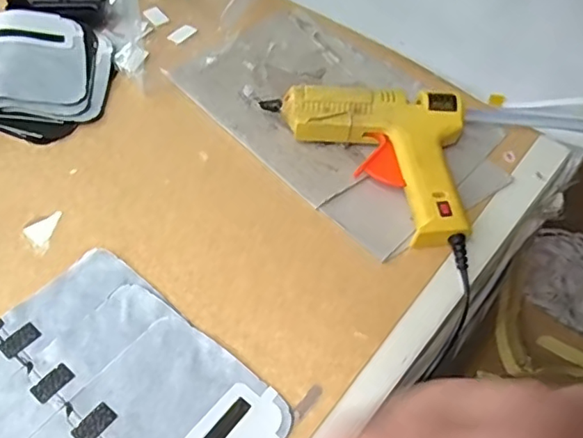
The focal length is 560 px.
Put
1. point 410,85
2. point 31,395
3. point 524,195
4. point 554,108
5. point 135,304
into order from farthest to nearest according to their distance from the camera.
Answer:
point 554,108
point 410,85
point 524,195
point 135,304
point 31,395

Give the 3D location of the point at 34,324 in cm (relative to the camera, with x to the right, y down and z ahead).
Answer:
(-19.7, 8.1, 40.7)

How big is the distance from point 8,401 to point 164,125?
0.295 meters

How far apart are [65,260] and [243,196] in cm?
16.4

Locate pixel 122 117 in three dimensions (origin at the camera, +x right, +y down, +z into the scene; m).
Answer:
(-0.170, -0.102, 0.554)

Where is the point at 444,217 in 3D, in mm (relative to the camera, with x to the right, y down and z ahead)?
(124, -1, 467)

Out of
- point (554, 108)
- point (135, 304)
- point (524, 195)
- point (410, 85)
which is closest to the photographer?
point (135, 304)

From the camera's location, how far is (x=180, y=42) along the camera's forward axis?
618mm

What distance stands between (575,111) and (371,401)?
1.515ft

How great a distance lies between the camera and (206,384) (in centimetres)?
38.7

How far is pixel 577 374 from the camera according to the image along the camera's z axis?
579mm

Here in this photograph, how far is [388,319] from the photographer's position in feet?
1.439

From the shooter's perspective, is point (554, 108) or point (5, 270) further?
point (554, 108)

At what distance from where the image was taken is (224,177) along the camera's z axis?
1.698 ft

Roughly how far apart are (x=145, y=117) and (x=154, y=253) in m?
0.167

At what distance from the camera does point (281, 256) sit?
1.525ft

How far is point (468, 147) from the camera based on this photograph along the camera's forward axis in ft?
1.803

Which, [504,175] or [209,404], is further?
[504,175]

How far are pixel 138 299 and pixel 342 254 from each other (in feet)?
0.562

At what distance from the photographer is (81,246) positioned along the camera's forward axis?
0.455 metres

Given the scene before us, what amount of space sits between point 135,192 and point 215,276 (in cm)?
11.6

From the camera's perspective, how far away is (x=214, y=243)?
1.539ft

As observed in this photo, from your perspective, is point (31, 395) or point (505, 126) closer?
point (31, 395)
